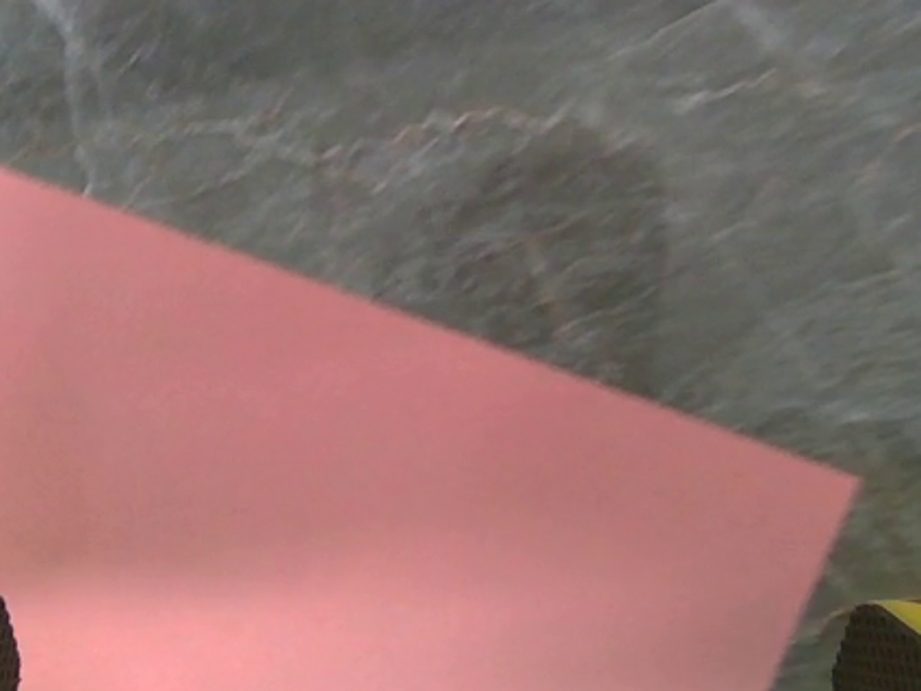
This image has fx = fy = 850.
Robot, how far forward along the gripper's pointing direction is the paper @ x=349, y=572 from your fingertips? 13 mm.
